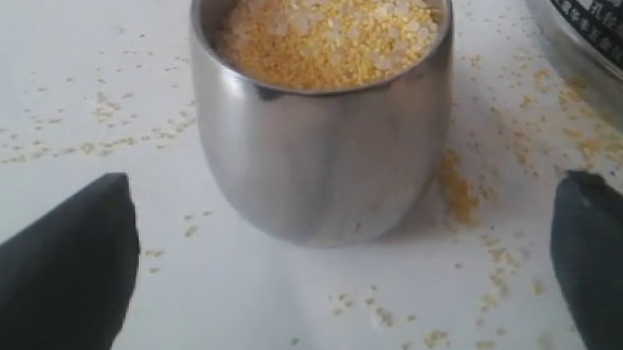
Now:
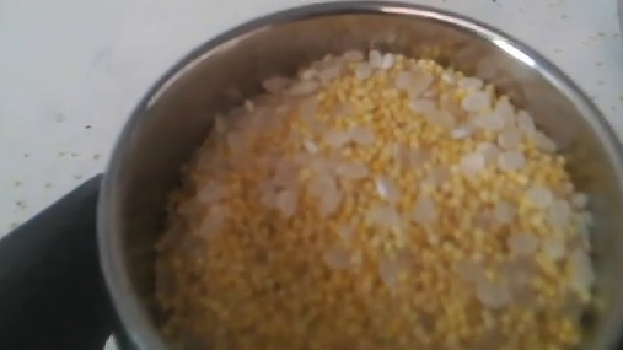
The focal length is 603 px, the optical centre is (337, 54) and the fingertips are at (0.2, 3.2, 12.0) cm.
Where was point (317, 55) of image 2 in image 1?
out of view
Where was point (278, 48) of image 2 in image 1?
out of view
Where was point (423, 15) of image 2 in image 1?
out of view
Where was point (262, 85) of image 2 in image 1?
out of view
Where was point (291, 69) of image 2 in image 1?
out of view
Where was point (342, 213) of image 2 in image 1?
[310, 34]
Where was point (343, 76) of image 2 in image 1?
out of view
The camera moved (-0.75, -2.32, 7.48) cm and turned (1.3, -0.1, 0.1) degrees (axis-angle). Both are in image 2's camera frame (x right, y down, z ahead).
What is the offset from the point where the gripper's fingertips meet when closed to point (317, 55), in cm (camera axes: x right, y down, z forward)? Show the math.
Same point in image 1: out of view, so can't triangulate
Depth by eye ≈ 10.4 cm
Right of the camera = (x - centre x) * depth / focal length = (317 - 337) * 10.4 / 603 = -0.3 cm
Down from the camera = (y - centre y) * depth / focal length = (55 - 54) * 10.4 / 603 = 0.0 cm
Offset = (right, down, depth) - fingertips = (-0.3, 0.0, 10.4) - (0.2, 3.2, 12.0) = (-0.5, -3.2, -1.6) cm
Between the fingers? no
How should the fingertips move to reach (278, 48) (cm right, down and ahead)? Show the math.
Same point in image 1: out of view, so can't triangulate
Depth by eye ≈ 10.1 cm
Right of the camera = (x - centre x) * depth / focal length = (278 - 337) * 10.1 / 603 = -1.0 cm
Down from the camera = (y - centre y) * depth / focal length = (48 - 54) * 10.1 / 603 = -0.1 cm
Offset = (right, down, depth) - fingertips = (-1.0, -0.1, 10.1) - (0.2, 3.2, 12.0) = (-1.2, -3.3, -1.9) cm
Between the fingers? no
